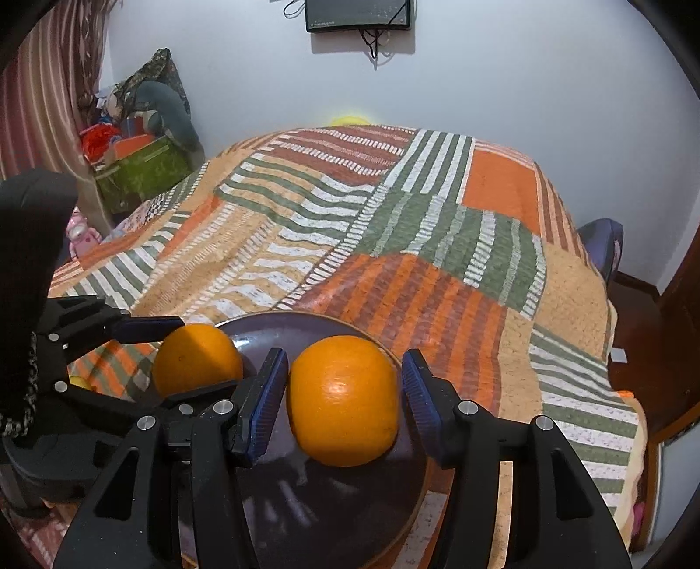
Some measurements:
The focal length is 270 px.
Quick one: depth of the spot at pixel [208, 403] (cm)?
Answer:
11.4
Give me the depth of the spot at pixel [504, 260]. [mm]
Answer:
229
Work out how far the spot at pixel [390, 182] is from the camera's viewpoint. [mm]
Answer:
329
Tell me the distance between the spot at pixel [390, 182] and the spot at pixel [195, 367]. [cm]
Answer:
30.5
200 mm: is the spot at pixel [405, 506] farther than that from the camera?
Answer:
No
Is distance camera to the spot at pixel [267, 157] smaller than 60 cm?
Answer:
Yes
